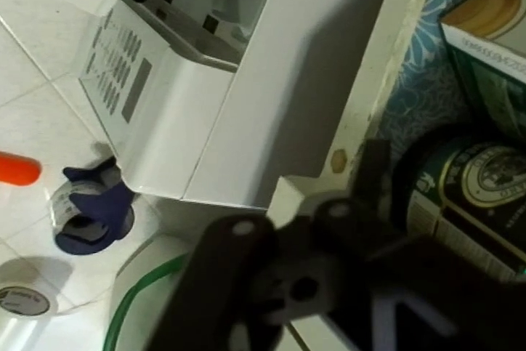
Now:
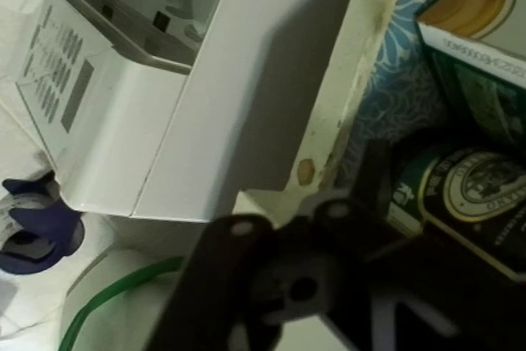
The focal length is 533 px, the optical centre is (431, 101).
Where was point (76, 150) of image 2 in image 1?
[136, 138]
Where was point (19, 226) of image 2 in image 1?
[77, 210]
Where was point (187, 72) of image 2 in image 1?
[234, 70]
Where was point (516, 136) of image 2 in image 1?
[524, 131]
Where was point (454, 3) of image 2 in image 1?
[475, 6]
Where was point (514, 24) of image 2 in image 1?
[525, 27]
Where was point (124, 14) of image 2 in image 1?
[176, 17]
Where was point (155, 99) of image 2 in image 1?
[205, 94]
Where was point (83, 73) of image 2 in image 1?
[142, 70]
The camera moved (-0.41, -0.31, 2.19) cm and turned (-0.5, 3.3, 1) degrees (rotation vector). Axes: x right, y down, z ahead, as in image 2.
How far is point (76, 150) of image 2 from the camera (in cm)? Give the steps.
Match in image 1: (136, 138)
Lens distortion: small
Corrected for the turn = (136, 138) rotated by (0.5, -3.3, -1) degrees = (95, 140)
Shift in x = 95 − 76 = 19 px
Pixels from centre = 95 − 431 = -336 px
Depth = (focal length × move right − pixels from centre × move ahead) ÷ shift = (533 × (-0.41) − (-336) × 2.19) ÷ 19 = (-218.53 − (-735.84)) ÷ 19 = 517.31 ÷ 19 = 27.2 cm
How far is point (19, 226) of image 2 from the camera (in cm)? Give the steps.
Match in image 1: (77, 210)
Lens distortion: small
Corrected for the turn = (77, 210) rotated by (0.5, -3.3, -1) degrees = (34, 216)
Shift in x = 34 − 19 = 15 px
Pixels from centre = 34 − 431 = -397 px
Depth = (focal length × move right − pixels from centre × move ahead) ÷ shift = (533 × (-0.41) − (-397) × 2.19) ÷ 15 = (-218.53 − (-869.43)) ÷ 15 = 650.9 ÷ 15 = 43.4 cm
